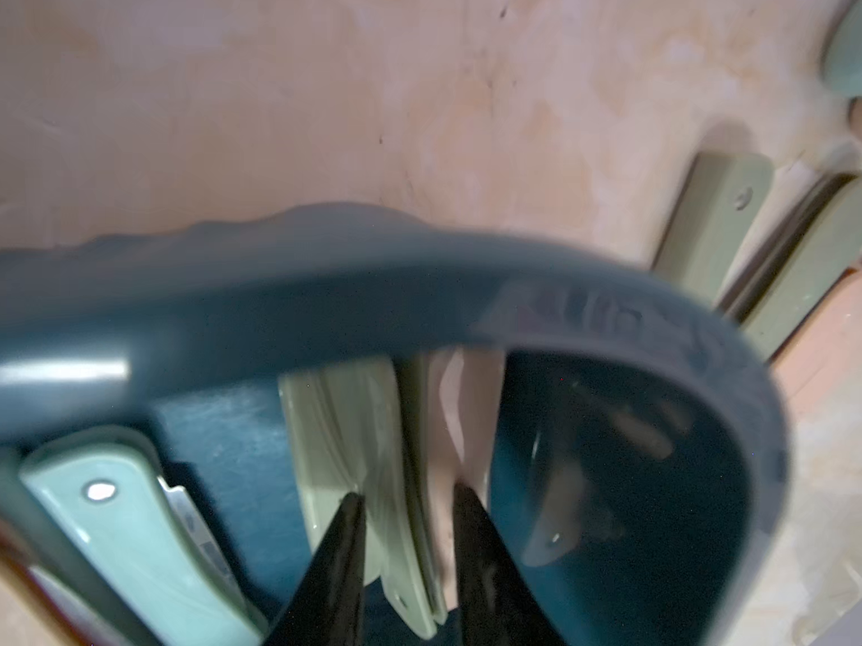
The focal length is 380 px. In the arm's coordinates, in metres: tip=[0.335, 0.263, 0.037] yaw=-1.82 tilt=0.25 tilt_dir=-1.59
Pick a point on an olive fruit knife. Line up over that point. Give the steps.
Olive fruit knife: pixel (392, 438)
Where the gripper would land: (411, 515)
Error right in the image ≈ -0.004 m
Error up in the image ≈ 0.021 m
Image right, in the arm's axes = (cos(yaw), sin(yaw)) = (cos(-1.82), sin(-1.82)) = (-0.247, -0.969)
Image up, in the arm's axes = (-sin(yaw), cos(yaw)) = (0.969, -0.247)
Move = error right · image right + error up · image up = -0.004 · (-0.247, -0.969) + 0.021 · (0.969, -0.247) = (0.021, -0.001) m
New position = tip + move = (0.335, 0.263) + (0.021, -0.001) = (0.356, 0.262) m
Length of the move = √(0.021² + (-0.001)²) = 0.021 m
Lined up to begin with (within 0.02 m)? 0.021 ≥ 0.02, so no
